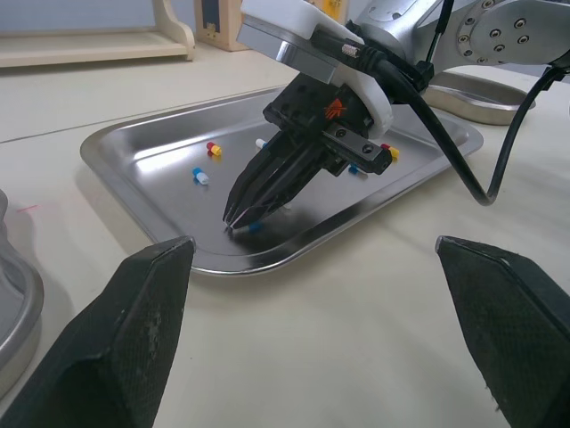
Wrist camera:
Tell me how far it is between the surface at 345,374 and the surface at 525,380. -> 93 millimeters
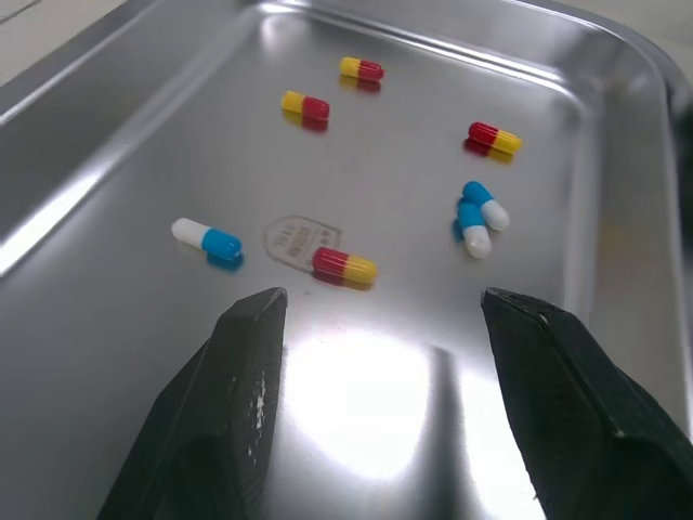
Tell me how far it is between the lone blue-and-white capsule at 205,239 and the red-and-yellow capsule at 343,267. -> 44 millimeters
